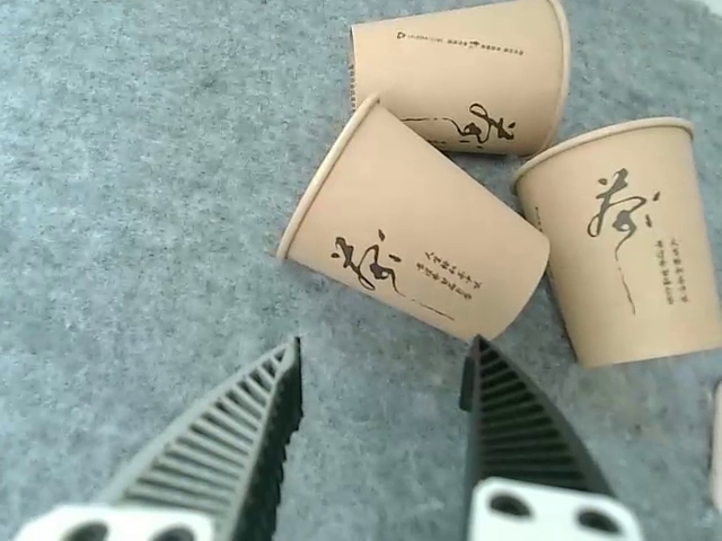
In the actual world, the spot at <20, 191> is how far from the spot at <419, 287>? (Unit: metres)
0.167 metres
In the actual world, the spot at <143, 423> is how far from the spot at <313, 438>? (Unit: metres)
0.061 metres
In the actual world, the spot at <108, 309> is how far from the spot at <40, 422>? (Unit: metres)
0.045 metres
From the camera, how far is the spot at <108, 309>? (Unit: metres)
0.195 metres
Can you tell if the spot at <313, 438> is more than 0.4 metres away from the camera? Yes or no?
no
